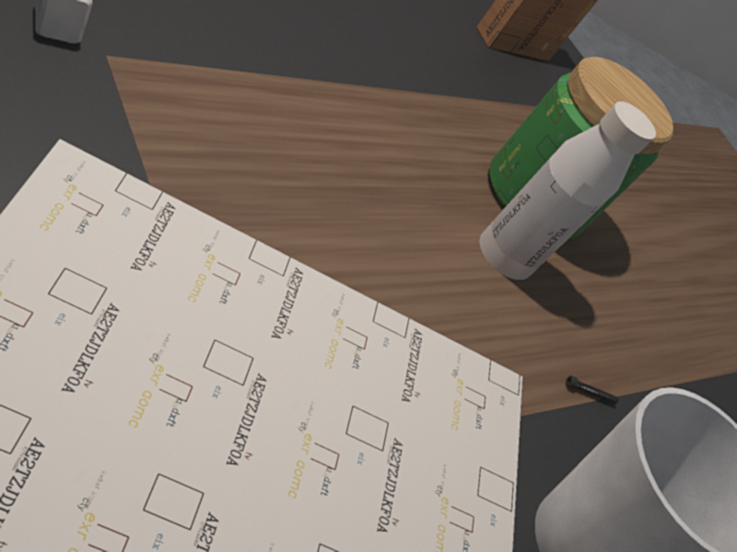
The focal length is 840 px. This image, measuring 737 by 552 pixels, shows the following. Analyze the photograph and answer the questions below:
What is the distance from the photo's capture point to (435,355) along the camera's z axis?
0.48 metres

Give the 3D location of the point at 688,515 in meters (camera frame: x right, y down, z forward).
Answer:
(0.166, 0.125, 0.435)

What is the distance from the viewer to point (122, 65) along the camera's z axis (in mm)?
503

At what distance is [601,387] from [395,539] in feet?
0.67

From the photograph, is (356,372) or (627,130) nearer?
(356,372)

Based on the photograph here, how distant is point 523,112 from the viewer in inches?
27.96

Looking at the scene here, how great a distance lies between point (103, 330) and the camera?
388mm

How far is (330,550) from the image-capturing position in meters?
0.38

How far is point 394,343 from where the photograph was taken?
18.62 inches

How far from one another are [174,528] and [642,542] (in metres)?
0.21

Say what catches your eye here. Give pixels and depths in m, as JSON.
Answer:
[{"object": "bottle", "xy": [566, 192], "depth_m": 0.508}, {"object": "bolt", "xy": [590, 389], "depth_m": 0.523}]

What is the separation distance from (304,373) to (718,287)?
41.6 centimetres

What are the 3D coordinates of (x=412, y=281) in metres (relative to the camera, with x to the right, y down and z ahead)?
(0.027, 0.003, 0.512)

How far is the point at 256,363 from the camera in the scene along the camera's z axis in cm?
41.8

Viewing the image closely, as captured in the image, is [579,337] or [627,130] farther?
[579,337]

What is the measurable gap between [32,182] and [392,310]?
206 millimetres

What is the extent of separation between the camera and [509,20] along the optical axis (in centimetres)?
73.1

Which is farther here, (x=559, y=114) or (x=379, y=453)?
(x=559, y=114)
